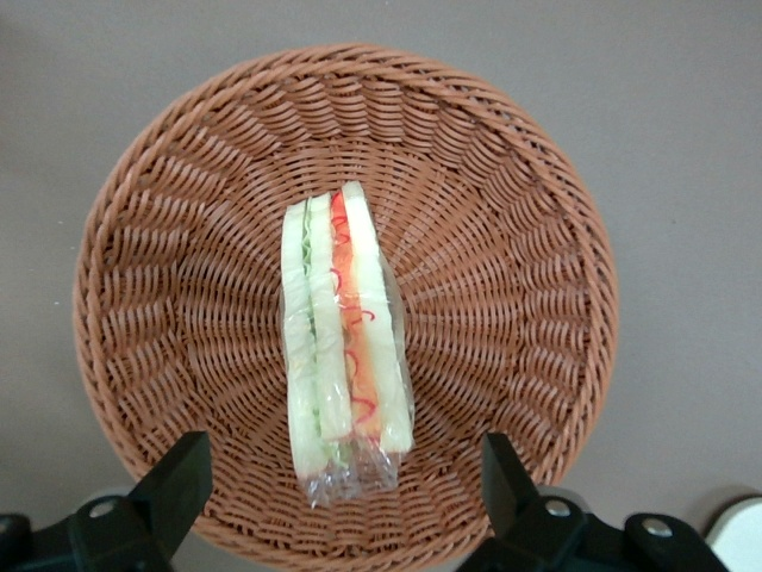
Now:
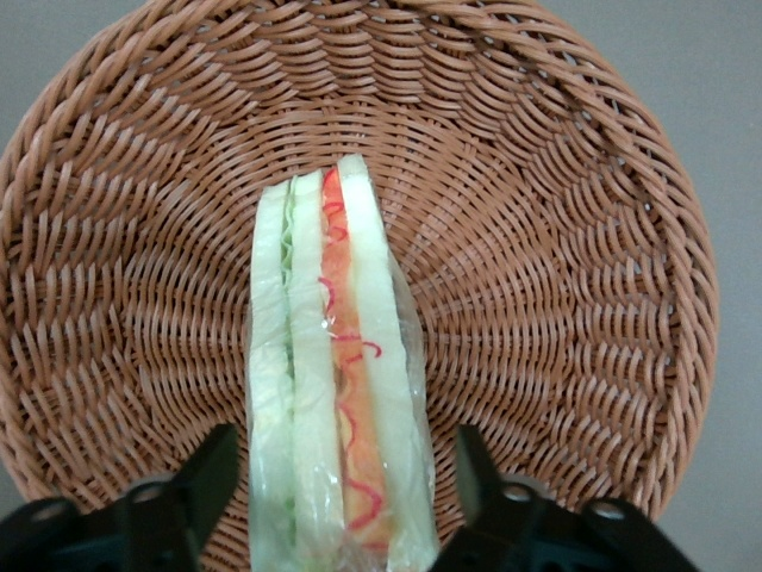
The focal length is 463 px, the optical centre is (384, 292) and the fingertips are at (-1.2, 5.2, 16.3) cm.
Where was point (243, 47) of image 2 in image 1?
[274, 106]
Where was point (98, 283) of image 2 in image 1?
[159, 279]
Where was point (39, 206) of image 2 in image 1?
[125, 222]
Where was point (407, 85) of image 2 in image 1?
[392, 130]
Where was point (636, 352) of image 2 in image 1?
[565, 324]
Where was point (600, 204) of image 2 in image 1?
[534, 215]
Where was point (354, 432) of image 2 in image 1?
[357, 367]
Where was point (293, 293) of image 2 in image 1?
[312, 280]
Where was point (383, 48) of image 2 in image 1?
[374, 105]
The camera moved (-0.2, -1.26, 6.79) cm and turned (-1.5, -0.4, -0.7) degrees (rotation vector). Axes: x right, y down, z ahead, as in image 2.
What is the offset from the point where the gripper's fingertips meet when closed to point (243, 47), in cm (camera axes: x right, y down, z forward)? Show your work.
Same point in image 1: (274, 106)
Lens distortion: small
Without the rotation = (274, 106) rotated by (1.5, 0.4, 0.7) degrees = (279, 91)
Parallax in y = 91 − 47 = 44 px
Pixels from centre = 91 − 292 = -201 px
Depth = (focal length × move down − pixels from centre × move ahead) ÷ parallax = (463 × (-1.26) − (-201) × 6.79) ÷ 44 = (-583.38 − (-1364.79)) ÷ 44 = 781.41 ÷ 44 = 17.8 cm
Right of the camera = (x − centre x) × depth ÷ focal length = (243 − 384) × 17.8 ÷ 463 = -5.4 cm
Down from the camera = (y − centre y) × depth ÷ focal length = (47 − 292) × 17.8 ÷ 463 = -9.4 cm
From the fingertips = (right, down, depth) − fingertips = (-5.4, -9.4, 17.8) − (-1.2, 5.2, 16.3) = (-4.2, -14.6, 1.5) cm
If I closed now, would that point be between the fingertips? no
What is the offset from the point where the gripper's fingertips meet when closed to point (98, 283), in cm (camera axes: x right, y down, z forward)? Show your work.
Same point in image 1: (159, 279)
Lens distortion: small
Without the rotation = (159, 279) rotated by (1.5, 0.4, 0.7) degrees = (163, 264)
Parallax in x = 163 − 98 = 65 px
Pixels from centre = 163 − 384 = -221 px
Depth = (focal length × move right − pixels from centre × move ahead) ÷ parallax = (463 × (-0.2) − (-221) × 6.79) ÷ 65 = (-92.6 − (-1500.59)) ÷ 65 = 1407.99 ÷ 65 = 21.7 cm
Right of the camera = (x − centre x) × depth ÷ focal length = (98 − 384) × 21.7 ÷ 463 = -13.4 cm
Down from the camera = (y − centre y) × depth ÷ focal length = (283 − 292) × 21.7 ÷ 463 = -0.4 cm
From the fingertips = (right, down, depth) − fingertips = (-13.4, -0.4, 21.7) − (-1.2, 5.2, 16.3) = (-12.2, -5.6, 5.4) cm
If I closed now, would that point be between the fingertips? no
